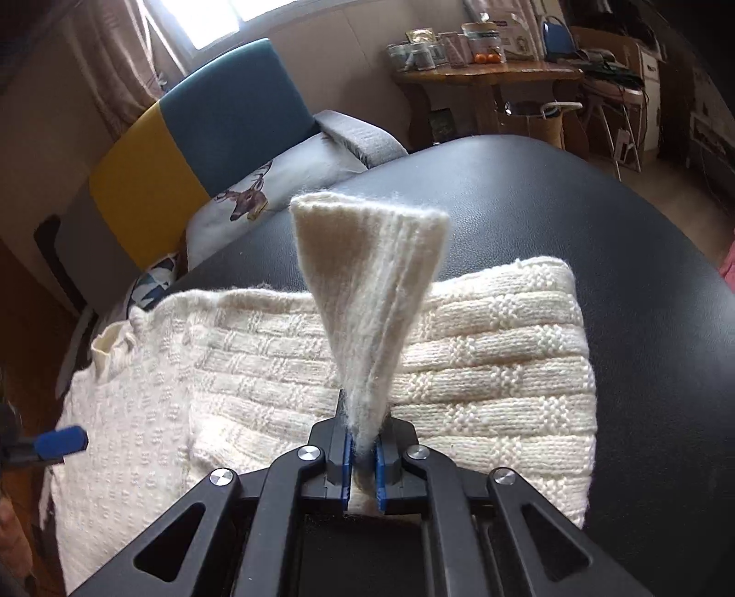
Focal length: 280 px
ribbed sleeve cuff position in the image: (372, 257)
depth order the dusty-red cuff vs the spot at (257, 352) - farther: No dusty-red cuff in view
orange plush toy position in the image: Orange plush toy not visible
